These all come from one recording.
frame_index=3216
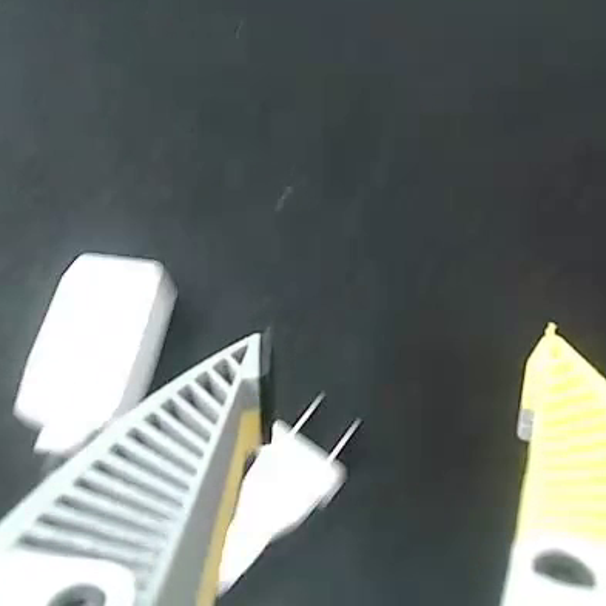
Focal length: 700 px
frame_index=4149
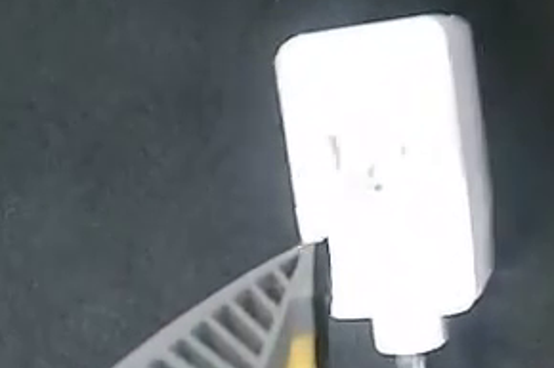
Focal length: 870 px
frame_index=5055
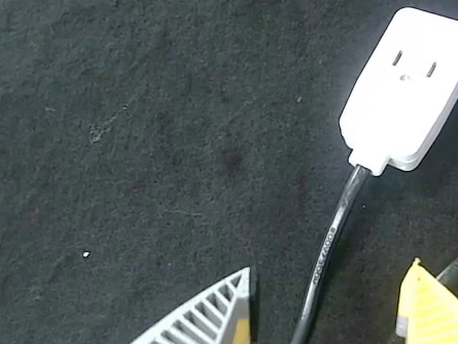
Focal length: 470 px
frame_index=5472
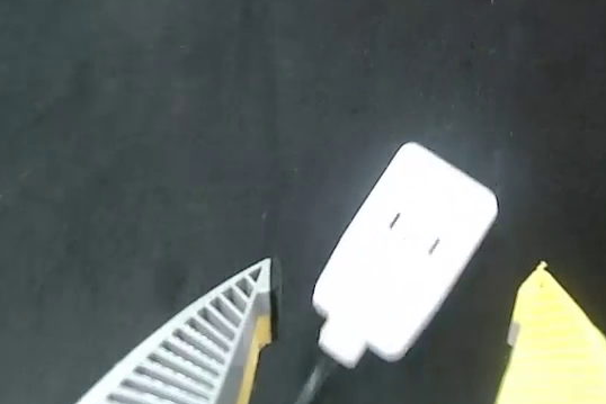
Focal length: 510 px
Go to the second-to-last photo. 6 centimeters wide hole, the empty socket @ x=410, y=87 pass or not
yes
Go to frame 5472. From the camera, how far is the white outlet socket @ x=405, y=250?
13.6 centimeters
